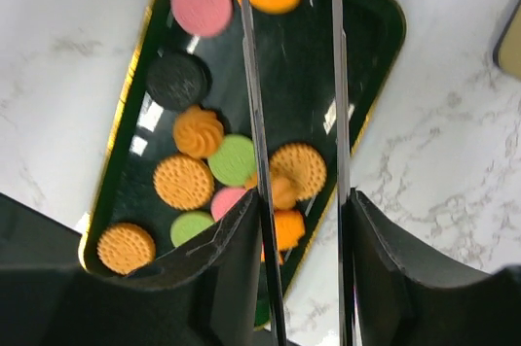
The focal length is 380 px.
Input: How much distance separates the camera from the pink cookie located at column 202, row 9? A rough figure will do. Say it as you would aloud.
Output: two hundred eighty-three millimetres
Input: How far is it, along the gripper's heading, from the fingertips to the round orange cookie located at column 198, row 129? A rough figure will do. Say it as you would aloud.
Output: one hundred twenty-two millimetres
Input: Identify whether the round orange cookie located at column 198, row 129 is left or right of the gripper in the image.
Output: left
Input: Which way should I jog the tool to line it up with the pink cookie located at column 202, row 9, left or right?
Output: left
